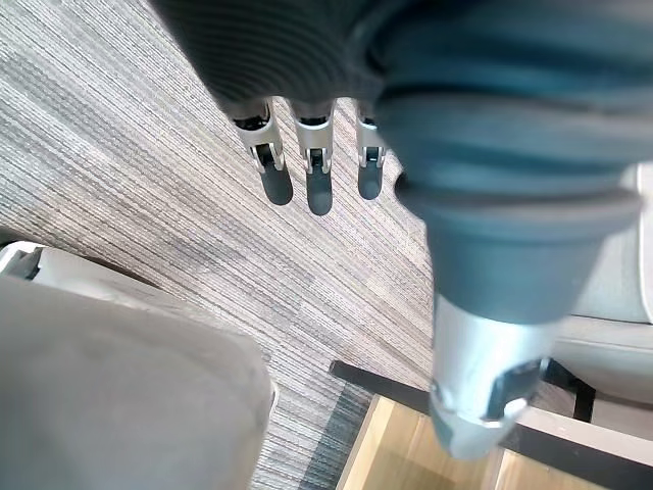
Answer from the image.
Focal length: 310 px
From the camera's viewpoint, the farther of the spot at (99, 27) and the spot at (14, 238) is the spot at (99, 27).
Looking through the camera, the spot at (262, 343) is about 0.441m away.
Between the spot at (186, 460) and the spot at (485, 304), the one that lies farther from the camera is the spot at (186, 460).
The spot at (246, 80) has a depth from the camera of 0.070m.
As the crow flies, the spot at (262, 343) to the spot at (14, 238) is 0.293m.
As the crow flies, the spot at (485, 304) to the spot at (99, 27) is 0.503m.
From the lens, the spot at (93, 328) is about 0.121m away.
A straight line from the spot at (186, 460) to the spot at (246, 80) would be 0.126m long.
